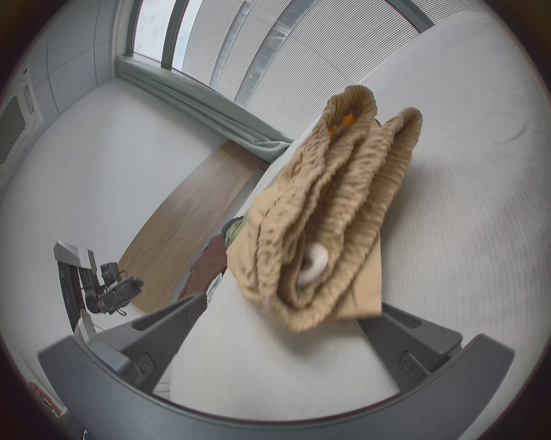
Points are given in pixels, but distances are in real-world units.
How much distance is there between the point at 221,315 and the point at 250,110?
1.356 meters

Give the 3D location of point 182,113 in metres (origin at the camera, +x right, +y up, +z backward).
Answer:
(-0.922, 1.067, -1.133)

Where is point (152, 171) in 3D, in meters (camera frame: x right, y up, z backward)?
(-0.920, 0.372, -0.894)

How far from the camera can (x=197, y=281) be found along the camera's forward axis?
0.408 meters

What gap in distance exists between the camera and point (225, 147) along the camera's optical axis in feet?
3.974

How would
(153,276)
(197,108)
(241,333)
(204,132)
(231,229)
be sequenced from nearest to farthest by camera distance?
(241,333), (231,229), (153,276), (197,108), (204,132)

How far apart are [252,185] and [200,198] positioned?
1.453ft

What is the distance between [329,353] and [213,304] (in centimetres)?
31.2

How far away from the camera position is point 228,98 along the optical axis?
1.010 m

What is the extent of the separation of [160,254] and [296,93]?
4.546ft

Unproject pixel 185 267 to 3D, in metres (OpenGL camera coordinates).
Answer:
(-0.547, -0.287, -0.809)

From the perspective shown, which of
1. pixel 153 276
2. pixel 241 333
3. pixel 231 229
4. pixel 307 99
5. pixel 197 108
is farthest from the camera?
pixel 197 108

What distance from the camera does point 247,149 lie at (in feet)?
4.026

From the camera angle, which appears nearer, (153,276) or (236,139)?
(153,276)

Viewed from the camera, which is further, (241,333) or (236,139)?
(236,139)

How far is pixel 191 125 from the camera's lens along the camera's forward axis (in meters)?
1.153

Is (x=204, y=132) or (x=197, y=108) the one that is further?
(x=204, y=132)

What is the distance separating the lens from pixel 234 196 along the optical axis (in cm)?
111.7

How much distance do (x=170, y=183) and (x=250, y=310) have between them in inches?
44.94

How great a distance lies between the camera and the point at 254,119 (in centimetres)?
102.9

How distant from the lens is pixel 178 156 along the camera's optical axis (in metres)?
1.025

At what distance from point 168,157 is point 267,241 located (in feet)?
4.427

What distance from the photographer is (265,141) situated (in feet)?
3.725
